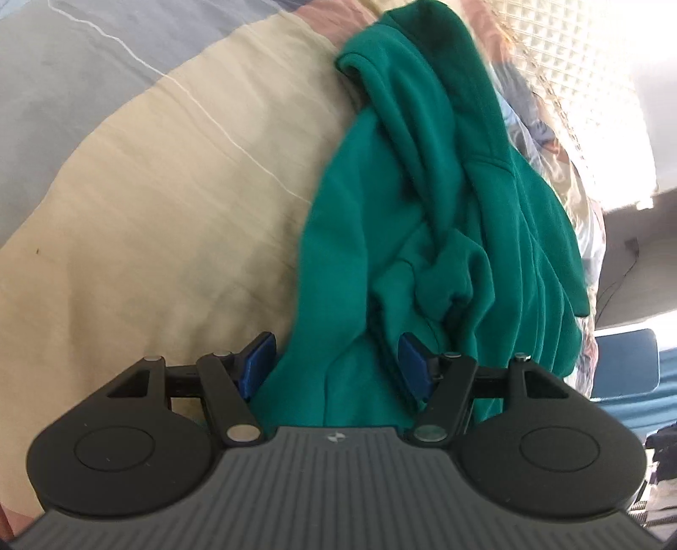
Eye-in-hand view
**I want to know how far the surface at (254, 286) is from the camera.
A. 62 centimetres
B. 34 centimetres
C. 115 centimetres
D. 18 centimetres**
D.

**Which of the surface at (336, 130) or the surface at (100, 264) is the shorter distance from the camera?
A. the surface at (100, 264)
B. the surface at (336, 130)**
A.

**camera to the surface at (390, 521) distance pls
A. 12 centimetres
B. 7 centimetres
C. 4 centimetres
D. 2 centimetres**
C.

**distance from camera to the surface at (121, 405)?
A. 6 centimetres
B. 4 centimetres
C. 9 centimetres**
A.

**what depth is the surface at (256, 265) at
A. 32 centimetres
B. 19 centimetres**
B.

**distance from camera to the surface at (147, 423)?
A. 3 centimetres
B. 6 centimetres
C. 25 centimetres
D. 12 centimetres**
B.

